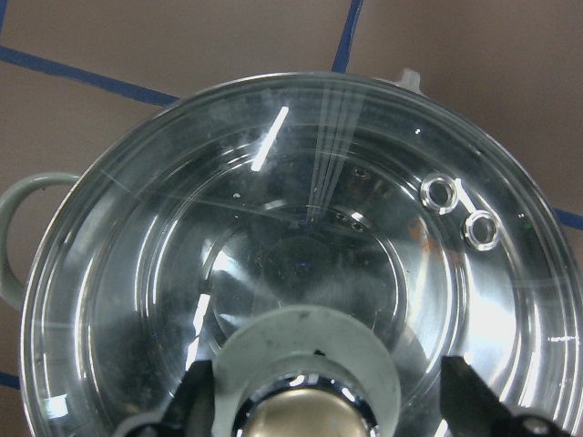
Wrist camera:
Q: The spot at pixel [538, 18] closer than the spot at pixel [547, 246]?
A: no
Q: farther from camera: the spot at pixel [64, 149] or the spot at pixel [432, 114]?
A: the spot at pixel [64, 149]
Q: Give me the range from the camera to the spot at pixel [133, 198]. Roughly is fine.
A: 0.19 m
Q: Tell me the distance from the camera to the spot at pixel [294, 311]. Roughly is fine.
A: 0.15 m
